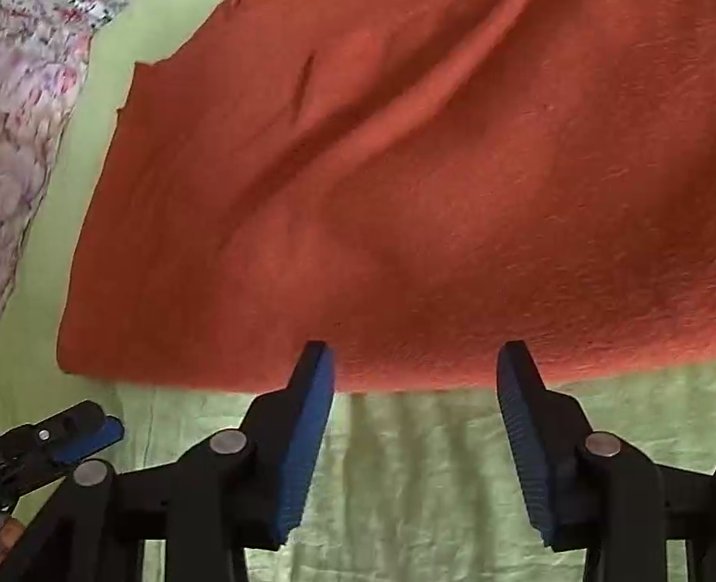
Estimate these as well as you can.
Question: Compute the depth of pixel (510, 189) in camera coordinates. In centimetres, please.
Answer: 16.2

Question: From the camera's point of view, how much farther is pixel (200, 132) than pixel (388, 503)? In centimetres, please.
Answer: 11.4

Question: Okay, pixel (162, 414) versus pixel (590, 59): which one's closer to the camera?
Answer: pixel (590, 59)

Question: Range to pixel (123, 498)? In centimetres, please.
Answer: 7.7

